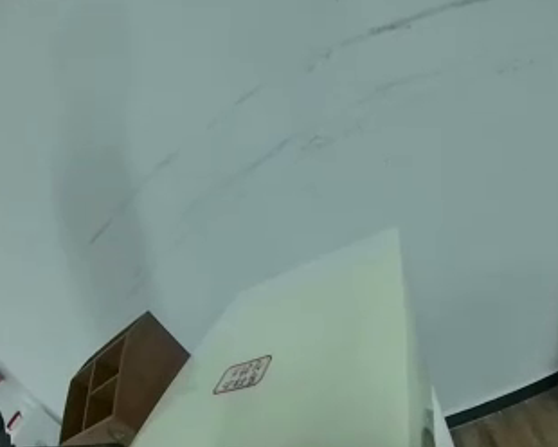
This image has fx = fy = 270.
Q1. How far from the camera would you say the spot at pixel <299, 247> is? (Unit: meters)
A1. 0.547 m

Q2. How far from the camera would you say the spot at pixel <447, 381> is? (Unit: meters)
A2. 0.552 m

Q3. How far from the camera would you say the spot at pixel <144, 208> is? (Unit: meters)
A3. 0.587 m

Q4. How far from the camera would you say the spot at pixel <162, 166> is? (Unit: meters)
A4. 0.557 m

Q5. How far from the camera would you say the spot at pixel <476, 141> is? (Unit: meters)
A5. 0.433 m

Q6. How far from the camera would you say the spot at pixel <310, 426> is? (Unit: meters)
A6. 0.090 m

